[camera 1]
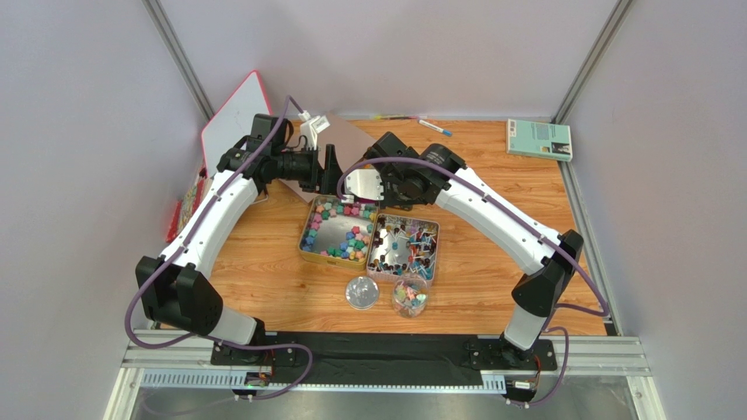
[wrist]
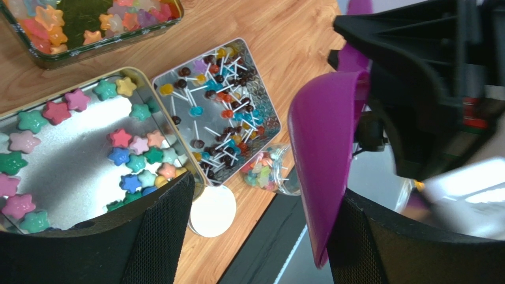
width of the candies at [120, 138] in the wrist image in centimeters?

2.3 cm

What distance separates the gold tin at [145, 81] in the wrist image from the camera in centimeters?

30.0 cm

